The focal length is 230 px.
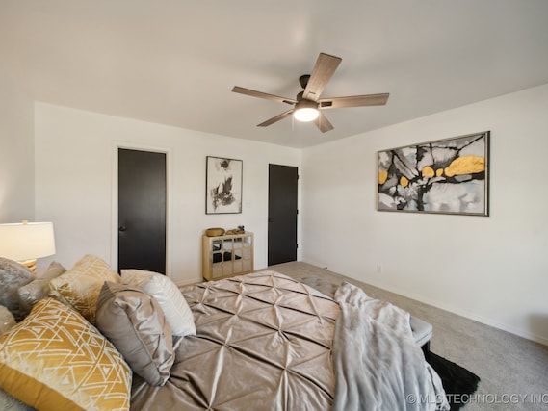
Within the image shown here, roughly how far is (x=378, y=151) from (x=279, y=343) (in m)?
3.20

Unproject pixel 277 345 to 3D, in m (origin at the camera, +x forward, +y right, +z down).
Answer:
(1.24, 0.02, 0.76)

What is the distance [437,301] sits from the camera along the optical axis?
2.91m

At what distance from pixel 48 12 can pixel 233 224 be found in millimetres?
3219

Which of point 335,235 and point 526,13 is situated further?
point 335,235

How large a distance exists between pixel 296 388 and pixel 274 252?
369 cm

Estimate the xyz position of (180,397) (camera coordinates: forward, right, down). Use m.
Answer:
(0.92, -0.38, 0.77)

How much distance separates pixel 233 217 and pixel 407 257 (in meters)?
2.82

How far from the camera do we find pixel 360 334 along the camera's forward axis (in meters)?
1.28

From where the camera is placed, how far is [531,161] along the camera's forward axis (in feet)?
7.50

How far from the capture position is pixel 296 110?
6.64 feet

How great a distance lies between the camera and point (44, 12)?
1.40m

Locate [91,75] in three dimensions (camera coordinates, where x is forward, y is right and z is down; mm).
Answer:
(2099, -1672, -1193)

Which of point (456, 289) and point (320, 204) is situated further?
point (320, 204)

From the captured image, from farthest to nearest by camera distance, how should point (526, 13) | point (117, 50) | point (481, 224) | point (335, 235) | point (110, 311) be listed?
point (335, 235) → point (481, 224) → point (117, 50) → point (526, 13) → point (110, 311)

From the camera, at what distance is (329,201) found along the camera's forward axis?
14.3 feet

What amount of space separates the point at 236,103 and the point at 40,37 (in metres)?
1.59

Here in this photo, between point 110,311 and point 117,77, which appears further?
point 117,77

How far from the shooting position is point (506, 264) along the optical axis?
7.98 ft

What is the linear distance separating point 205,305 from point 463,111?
3.42 meters

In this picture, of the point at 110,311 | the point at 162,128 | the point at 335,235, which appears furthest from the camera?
the point at 335,235

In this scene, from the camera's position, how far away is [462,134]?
2.69m

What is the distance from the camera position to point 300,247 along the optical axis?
499 centimetres
